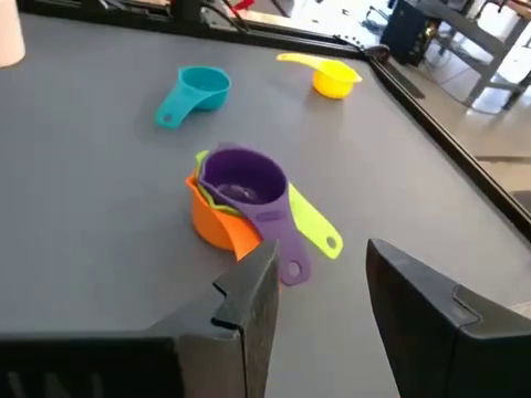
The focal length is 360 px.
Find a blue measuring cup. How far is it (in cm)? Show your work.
Pixel: (200, 93)
Edge pixels: (173, 88), (214, 109)
Apparent span = sqrt((214 - 173)**2 + (109 - 88)**2) = 46 px
Physical span ~ 5.8 cm
Distance = focal length * physical span / apparent span = 360 * 5.8 / 46 = 45.4 cm
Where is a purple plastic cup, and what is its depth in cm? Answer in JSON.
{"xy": [241, 177], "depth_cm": 34.0}
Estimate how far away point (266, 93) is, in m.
0.548
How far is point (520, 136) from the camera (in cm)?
338.4
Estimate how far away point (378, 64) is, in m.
0.752
